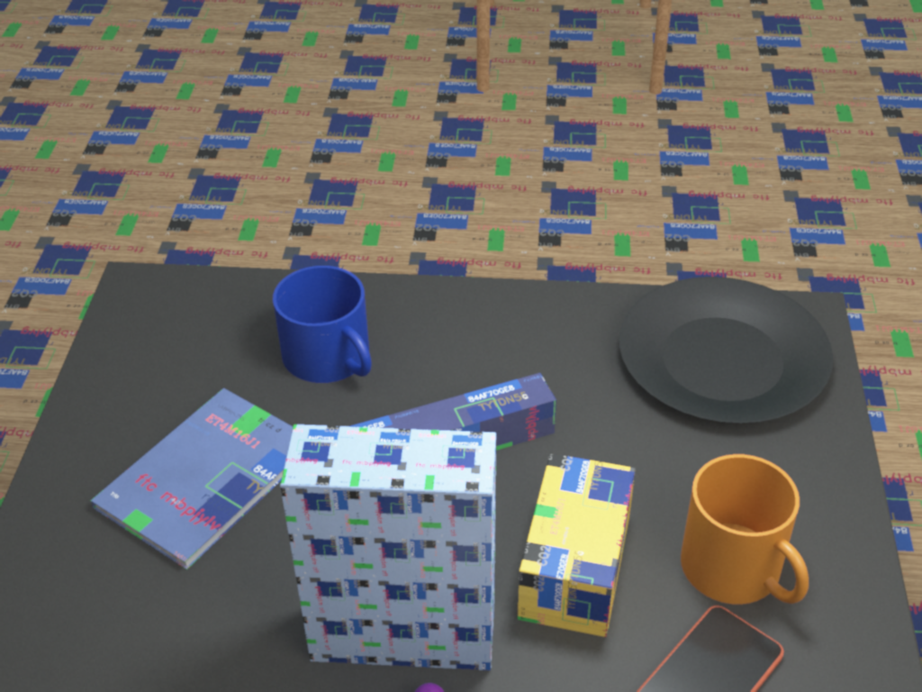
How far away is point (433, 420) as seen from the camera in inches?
45.08

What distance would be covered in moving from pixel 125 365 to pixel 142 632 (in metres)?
0.32

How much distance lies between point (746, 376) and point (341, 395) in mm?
400

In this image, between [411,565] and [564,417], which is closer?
[411,565]

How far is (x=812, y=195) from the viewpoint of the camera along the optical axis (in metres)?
2.49

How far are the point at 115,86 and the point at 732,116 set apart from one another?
136.4 centimetres

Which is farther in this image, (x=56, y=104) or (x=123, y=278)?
(x=56, y=104)

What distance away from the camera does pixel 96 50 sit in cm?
293.2

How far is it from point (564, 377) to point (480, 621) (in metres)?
0.35

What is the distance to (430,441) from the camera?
0.89 meters

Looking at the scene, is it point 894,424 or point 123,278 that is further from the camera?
point 894,424

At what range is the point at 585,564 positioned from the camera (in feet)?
3.28

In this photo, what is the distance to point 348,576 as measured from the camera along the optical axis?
93.4 centimetres

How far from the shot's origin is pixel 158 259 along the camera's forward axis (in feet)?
7.79

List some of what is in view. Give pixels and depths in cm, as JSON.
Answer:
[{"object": "box", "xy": [393, 543], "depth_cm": 90.3}, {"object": "plate", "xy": [726, 350], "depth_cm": 126.9}]

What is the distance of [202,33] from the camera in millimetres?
2980

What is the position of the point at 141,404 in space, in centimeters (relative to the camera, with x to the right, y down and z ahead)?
(-31.2, 5.7, 123.0)

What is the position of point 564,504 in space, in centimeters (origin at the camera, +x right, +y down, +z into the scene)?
(8.6, 13.1, 104.5)
